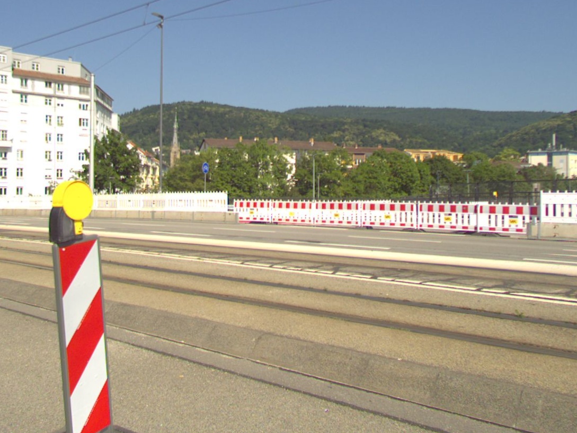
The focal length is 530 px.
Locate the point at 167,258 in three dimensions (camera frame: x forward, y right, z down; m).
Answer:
(9.50, -2.22, 0.74)

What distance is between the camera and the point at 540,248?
14.4 m

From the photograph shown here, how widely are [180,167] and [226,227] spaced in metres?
55.1

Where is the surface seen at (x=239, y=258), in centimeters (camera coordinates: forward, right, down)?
(989, -93, 77)

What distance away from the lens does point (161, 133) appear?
32012mm

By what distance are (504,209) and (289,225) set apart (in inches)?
377

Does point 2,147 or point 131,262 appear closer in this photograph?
point 131,262

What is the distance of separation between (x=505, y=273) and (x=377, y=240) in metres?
8.16

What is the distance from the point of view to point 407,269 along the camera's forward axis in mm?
8616

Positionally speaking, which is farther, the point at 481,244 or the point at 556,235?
the point at 556,235

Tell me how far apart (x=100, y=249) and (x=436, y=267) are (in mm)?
6672

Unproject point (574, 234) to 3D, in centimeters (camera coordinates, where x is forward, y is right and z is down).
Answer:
(1697, 835, 48)

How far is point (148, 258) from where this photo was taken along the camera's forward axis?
31.1 feet

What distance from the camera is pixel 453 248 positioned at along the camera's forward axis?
14.1 metres

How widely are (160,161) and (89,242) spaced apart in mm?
19905

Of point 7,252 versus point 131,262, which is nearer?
point 131,262

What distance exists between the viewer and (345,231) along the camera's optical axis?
20.7m

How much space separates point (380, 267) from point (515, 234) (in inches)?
501

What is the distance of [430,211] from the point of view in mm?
19948

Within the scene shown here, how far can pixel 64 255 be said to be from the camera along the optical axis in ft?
32.6

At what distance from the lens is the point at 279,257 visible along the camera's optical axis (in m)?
10.2

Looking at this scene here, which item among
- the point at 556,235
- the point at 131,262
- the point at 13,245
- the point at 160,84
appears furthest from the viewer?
the point at 160,84

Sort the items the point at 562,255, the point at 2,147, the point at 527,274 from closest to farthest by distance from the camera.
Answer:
the point at 527,274, the point at 562,255, the point at 2,147
